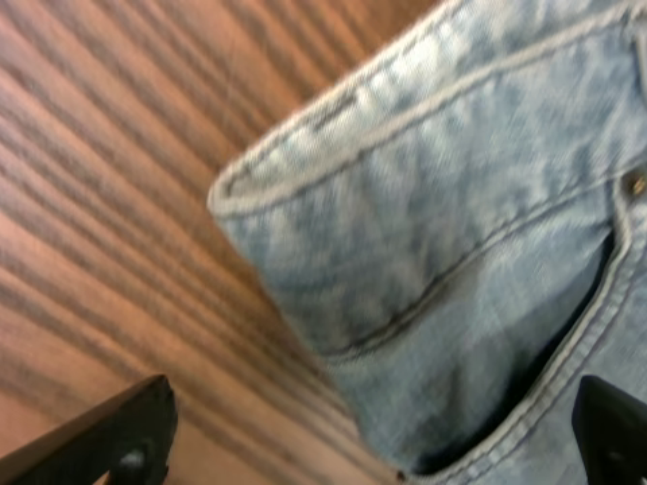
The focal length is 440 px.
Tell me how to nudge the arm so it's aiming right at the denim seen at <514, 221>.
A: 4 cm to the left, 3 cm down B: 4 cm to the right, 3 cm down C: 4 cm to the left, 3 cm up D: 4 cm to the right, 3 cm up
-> D
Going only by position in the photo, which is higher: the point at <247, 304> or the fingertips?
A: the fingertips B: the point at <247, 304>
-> B
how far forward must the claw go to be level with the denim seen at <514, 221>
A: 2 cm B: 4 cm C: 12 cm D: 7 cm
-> B
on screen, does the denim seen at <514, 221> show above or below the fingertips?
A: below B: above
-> B
